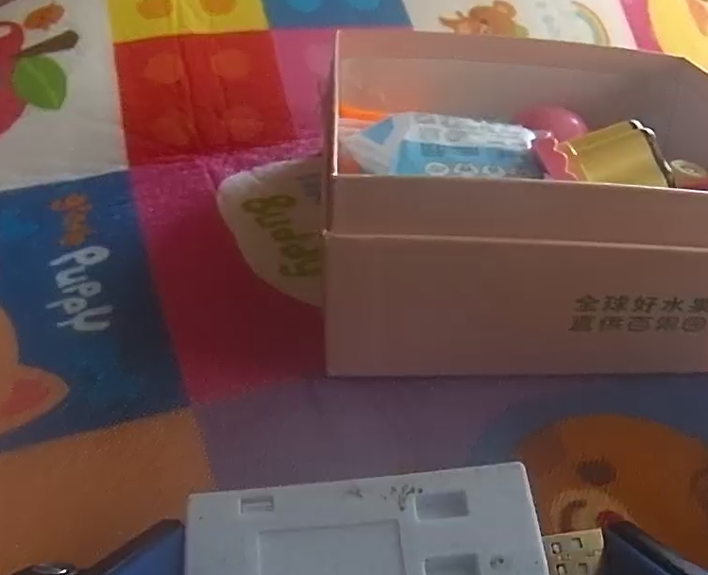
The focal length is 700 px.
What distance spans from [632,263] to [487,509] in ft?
0.336

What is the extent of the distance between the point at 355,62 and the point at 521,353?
19.8 centimetres

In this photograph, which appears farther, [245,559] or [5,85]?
[5,85]

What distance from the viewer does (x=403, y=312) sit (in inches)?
8.11

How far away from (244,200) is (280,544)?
8.78 inches

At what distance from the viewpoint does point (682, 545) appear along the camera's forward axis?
0.164m

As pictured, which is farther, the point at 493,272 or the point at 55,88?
the point at 55,88

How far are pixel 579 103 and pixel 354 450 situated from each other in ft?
0.782

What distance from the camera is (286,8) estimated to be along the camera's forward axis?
0.434 metres

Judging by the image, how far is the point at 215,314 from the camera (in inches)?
9.87

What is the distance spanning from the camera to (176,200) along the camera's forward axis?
0.328 metres

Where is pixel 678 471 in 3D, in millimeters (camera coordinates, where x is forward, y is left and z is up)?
(187, -95, -53)

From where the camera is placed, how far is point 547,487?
0.183 m

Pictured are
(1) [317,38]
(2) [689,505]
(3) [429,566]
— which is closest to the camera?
(3) [429,566]

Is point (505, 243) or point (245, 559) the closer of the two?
point (245, 559)

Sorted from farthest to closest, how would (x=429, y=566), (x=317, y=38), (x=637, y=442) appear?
1. (x=317, y=38)
2. (x=637, y=442)
3. (x=429, y=566)

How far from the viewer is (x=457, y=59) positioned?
341mm

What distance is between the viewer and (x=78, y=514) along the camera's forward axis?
0.173 m

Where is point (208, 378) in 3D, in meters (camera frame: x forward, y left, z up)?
(0.222, 0.047, -0.028)

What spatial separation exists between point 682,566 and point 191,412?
14.9cm

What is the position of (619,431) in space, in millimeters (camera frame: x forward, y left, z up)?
(201, -81, -43)

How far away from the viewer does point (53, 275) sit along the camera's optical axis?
0.273m

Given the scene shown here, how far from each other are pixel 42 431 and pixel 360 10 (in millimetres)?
352
